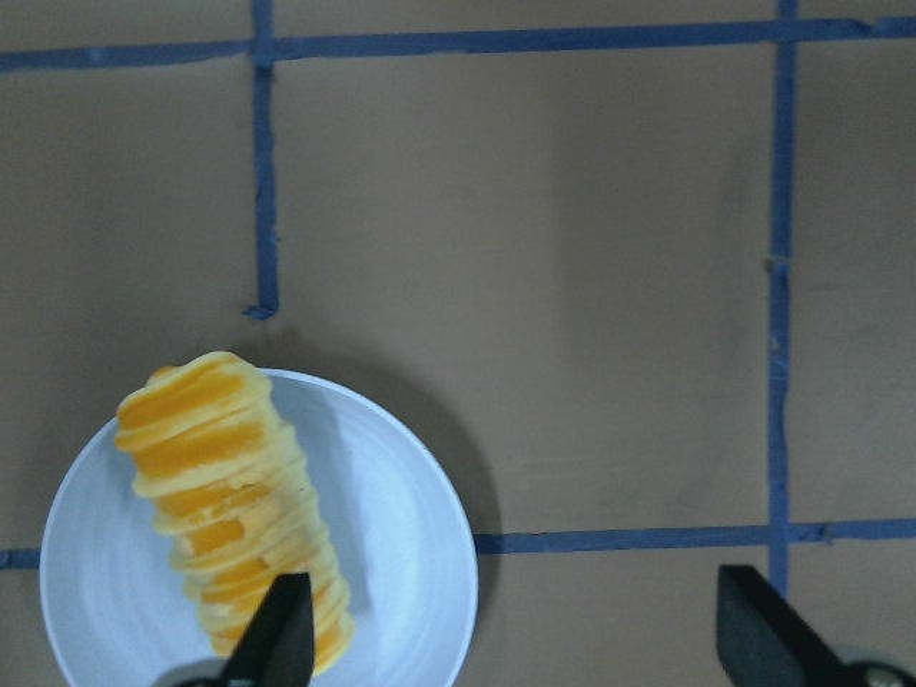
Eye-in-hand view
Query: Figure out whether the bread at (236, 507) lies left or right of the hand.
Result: Relative to the gripper, the bread at (236, 507) is on the left.
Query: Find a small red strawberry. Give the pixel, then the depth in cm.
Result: I can't see the small red strawberry here.
